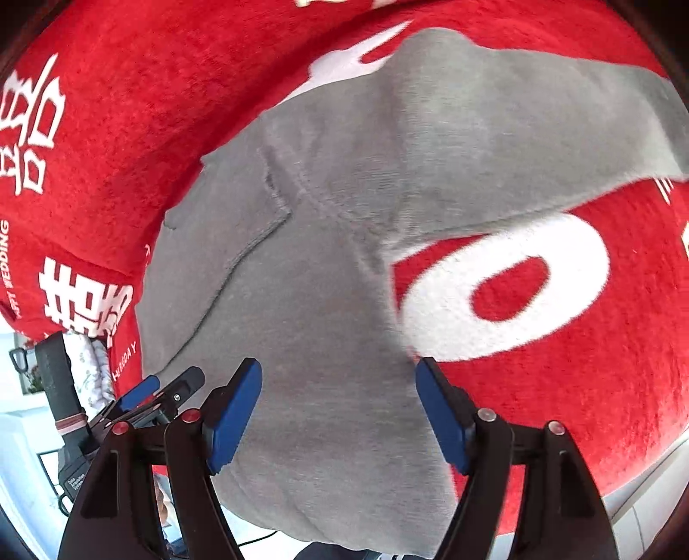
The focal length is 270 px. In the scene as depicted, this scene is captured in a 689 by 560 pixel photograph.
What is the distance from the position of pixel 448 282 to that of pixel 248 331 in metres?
0.14

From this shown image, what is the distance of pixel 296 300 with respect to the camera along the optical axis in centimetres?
16.5

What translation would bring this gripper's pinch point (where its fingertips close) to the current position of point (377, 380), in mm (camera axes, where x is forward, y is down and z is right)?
(7, 11, 20)

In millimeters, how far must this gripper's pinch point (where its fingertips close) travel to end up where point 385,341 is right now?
26

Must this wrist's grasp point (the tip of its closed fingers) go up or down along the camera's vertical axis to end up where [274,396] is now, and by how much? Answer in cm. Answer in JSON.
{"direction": "down", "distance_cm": 3.6}

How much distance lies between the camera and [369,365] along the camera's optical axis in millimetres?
139

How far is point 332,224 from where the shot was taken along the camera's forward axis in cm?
15.8

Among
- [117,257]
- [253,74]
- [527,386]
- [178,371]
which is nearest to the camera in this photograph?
[527,386]

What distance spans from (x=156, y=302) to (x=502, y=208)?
393 mm

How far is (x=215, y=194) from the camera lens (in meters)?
0.24

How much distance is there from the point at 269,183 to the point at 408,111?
0.381ft

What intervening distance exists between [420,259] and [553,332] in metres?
0.08

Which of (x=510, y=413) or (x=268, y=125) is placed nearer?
(x=510, y=413)

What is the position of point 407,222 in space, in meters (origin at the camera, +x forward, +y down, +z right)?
(0.133, -0.037, 0.036)

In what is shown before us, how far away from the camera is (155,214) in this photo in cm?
30.6

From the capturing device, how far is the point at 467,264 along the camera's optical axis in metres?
0.12

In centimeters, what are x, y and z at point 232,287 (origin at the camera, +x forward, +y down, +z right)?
(19.8, -0.4, -8.3)

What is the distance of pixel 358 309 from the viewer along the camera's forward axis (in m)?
0.14

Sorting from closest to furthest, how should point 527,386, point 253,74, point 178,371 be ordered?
point 527,386 → point 253,74 → point 178,371

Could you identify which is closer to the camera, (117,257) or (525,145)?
(525,145)

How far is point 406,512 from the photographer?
0.12 metres

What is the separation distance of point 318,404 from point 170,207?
33.5 centimetres

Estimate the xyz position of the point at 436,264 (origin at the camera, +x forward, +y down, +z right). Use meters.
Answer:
(0.125, -0.014, 0.049)

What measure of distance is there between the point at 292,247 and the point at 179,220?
0.22 meters

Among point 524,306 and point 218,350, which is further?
point 218,350

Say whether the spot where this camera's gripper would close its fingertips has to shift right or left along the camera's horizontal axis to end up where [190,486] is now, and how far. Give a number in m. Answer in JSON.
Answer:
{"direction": "left", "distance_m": 0.038}

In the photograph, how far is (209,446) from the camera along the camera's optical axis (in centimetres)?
6.4
